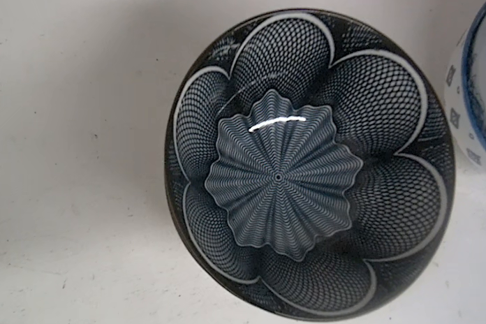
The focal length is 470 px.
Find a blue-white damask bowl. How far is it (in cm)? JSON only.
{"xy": [310, 142], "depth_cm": 22.2}
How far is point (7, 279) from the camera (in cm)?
26.7
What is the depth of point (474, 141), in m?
0.249
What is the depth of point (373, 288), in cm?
18.1
